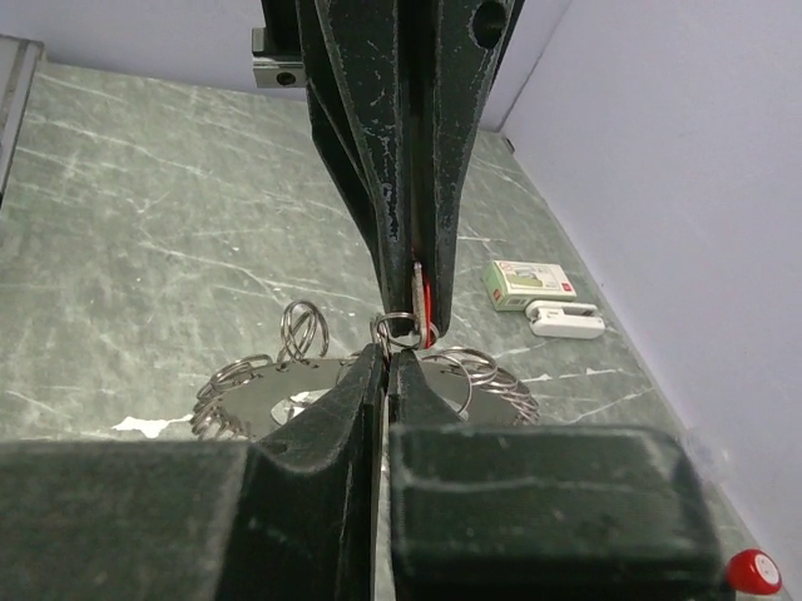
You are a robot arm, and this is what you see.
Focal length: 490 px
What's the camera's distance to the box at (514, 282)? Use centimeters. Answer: About 60.5cm.
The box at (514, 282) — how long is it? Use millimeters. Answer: About 117mm.
